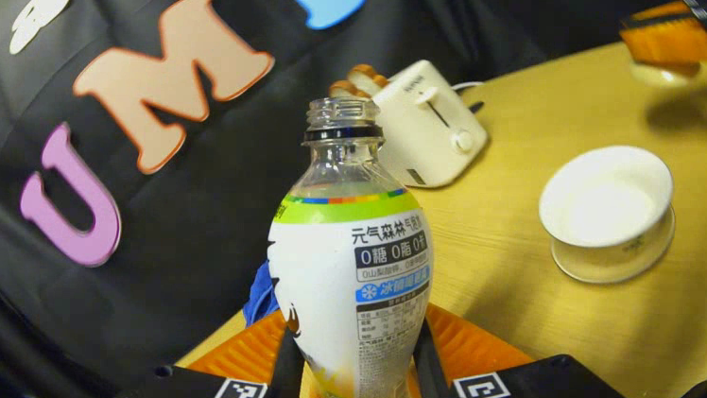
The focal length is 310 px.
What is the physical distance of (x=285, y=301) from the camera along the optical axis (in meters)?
0.100

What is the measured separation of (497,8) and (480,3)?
4.7 cm

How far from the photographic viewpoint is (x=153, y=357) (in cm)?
51.6

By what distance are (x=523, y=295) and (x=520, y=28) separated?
731mm

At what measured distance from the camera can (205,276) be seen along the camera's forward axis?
58.2cm

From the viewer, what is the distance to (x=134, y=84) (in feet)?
1.569

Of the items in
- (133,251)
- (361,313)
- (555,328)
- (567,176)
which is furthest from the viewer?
(133,251)

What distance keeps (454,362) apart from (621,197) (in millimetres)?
179

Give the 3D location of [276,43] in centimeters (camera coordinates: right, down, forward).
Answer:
(-17.4, -38.4, 57.2)

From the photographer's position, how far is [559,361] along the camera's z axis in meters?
0.065

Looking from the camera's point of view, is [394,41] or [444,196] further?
[394,41]

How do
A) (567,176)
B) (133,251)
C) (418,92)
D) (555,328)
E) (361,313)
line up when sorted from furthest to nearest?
(133,251)
(418,92)
(567,176)
(555,328)
(361,313)

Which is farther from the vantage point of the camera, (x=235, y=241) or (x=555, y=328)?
(x=235, y=241)

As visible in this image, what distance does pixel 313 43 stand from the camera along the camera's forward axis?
58.8 cm

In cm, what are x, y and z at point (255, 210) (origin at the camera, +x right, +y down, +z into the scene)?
(-21.0, 3.0, 62.6)

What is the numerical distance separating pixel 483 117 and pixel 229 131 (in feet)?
1.680

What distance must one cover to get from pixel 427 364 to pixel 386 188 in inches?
2.79

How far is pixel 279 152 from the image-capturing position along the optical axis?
627 mm

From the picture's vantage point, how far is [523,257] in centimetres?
22.0

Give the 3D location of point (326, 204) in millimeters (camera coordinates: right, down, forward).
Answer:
(-8, 2, 90)

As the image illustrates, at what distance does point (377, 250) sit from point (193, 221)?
0.593 meters

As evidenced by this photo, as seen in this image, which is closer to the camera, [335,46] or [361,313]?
[361,313]

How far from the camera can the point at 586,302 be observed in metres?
0.143
